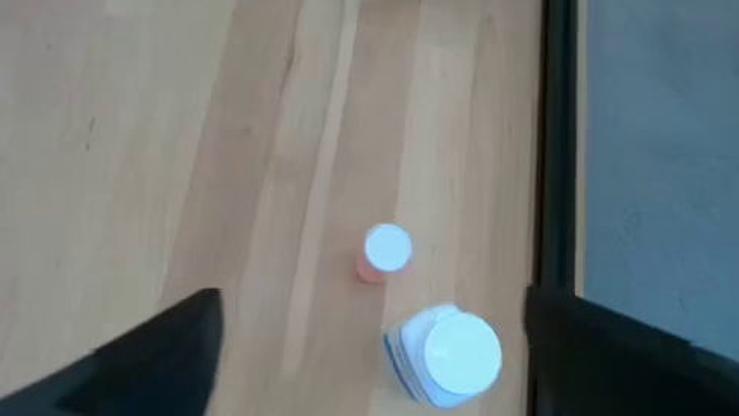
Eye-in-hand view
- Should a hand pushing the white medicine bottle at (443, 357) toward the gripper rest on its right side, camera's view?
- yes
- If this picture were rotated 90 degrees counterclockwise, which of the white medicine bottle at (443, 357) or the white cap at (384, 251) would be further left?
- the white cap
